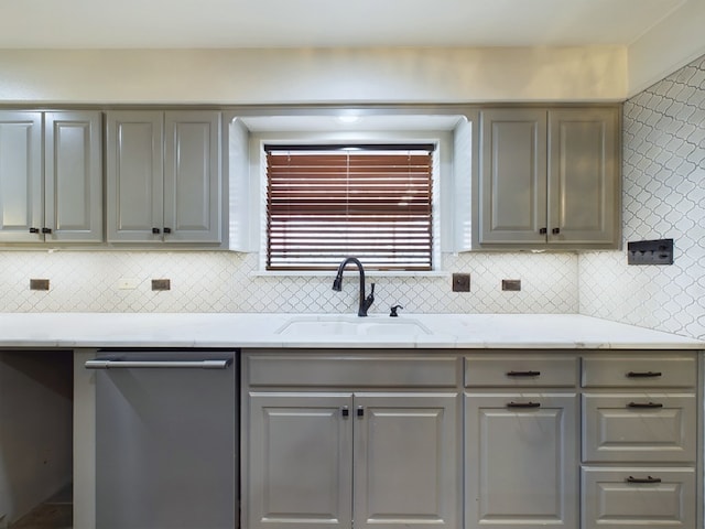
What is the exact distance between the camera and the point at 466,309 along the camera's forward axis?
2.17 m

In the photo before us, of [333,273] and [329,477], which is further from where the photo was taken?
[333,273]

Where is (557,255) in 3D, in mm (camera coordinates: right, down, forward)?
(1324, -60, 2158)

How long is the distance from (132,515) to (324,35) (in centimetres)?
238

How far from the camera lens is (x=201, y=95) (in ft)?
5.88

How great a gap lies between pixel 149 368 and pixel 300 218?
126 centimetres

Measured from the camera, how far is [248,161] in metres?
2.19

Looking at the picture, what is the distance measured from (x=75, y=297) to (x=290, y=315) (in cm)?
139

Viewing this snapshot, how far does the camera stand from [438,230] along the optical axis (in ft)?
7.27

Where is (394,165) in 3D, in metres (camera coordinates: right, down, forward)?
(0.29, -0.68, 2.30)

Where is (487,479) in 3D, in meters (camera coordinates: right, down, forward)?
(0.58, 0.92, 1.44)

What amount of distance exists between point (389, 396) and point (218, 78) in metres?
1.83

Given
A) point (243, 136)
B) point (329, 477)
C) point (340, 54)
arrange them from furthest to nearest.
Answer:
1. point (243, 136)
2. point (340, 54)
3. point (329, 477)

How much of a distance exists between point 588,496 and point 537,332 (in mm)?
697

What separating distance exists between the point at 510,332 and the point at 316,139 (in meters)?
1.63

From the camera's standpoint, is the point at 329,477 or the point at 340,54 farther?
the point at 340,54

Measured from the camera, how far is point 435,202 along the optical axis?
89.0 inches

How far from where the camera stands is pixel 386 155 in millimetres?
2297

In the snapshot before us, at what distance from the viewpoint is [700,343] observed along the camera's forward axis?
1.40 metres

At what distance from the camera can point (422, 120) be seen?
2.01 meters

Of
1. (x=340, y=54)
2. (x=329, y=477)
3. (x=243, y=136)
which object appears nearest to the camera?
(x=329, y=477)

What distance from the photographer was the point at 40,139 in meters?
1.81

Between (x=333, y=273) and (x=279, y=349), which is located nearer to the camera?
(x=279, y=349)
